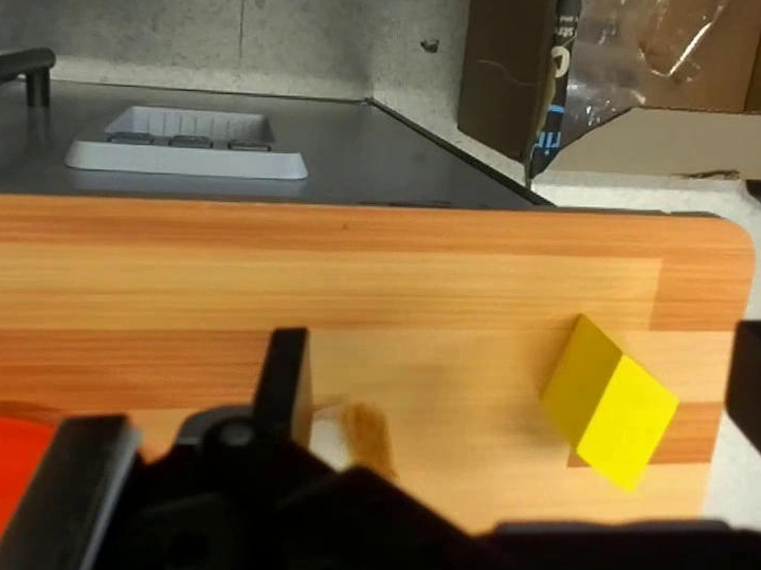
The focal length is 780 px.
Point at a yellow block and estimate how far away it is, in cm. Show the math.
Location: (611, 405)
Opposite edges: (567, 444), (640, 365)
Span in the image = sqrt((640 - 567)^2 + (444 - 365)^2) = 108 px
Actual span ≈ 3.7 cm
Depth = focal length * actual span / span in the image = 780 * 3.7 / 108 = 26.7 cm
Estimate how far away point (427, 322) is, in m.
0.29
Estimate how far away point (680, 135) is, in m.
0.56
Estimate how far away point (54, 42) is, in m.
0.77
